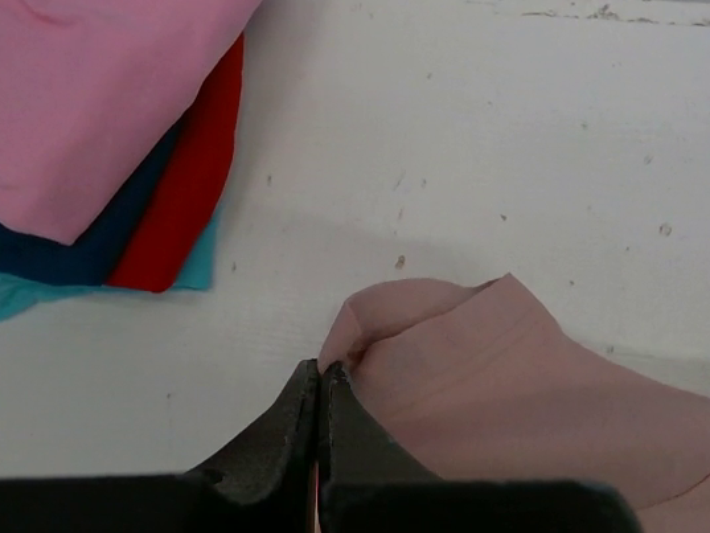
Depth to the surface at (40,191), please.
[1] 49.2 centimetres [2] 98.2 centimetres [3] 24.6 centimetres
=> [3] 24.6 centimetres
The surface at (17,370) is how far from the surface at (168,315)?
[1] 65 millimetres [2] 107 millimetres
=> [2] 107 millimetres
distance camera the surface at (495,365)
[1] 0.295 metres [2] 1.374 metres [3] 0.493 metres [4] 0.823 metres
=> [1] 0.295 metres
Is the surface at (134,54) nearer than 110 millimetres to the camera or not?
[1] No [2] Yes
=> [1] No
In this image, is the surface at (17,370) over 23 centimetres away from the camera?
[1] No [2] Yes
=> [2] Yes
